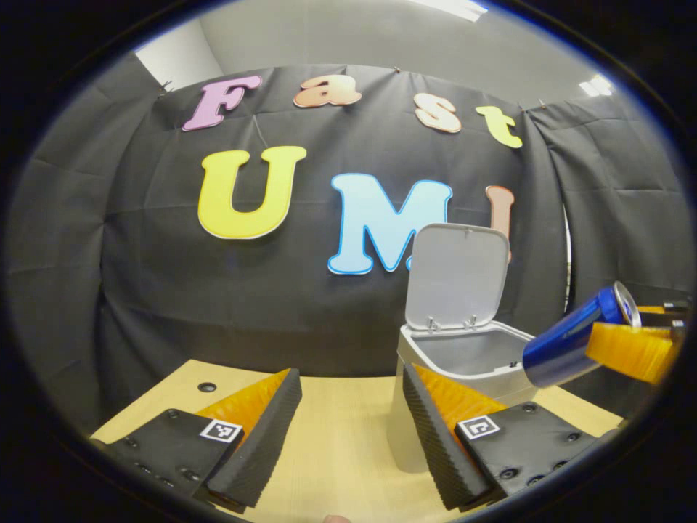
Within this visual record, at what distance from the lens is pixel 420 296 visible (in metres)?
0.424

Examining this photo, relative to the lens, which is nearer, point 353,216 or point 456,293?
point 456,293

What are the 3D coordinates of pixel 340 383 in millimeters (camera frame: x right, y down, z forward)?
(-23, 426, 622)

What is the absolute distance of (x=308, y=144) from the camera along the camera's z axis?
703mm

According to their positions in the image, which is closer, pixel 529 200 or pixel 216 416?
pixel 216 416

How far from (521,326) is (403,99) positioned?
1.226 meters

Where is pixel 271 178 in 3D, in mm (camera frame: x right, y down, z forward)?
(-243, -301, 668)

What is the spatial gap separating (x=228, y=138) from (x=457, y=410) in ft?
3.186

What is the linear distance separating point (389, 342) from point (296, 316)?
30.2 centimetres

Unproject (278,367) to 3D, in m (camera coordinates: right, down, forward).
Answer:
(-0.225, 0.385, 0.652)

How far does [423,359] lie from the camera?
277 mm

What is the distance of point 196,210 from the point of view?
63.4cm

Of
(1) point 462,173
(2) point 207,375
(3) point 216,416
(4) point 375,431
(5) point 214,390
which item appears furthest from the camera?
(1) point 462,173

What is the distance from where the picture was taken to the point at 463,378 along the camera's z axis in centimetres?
20.0

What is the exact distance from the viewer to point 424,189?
0.727m

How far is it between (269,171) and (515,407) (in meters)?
0.800

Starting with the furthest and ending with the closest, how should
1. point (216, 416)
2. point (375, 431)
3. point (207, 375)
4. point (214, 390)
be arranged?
point (207, 375), point (214, 390), point (375, 431), point (216, 416)

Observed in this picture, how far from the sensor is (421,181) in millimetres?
733

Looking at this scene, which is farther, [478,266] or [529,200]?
[529,200]

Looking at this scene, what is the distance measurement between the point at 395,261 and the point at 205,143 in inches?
33.80

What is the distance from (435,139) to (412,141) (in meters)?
0.109

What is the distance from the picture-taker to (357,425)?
42.2 cm

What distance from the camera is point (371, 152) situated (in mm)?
723
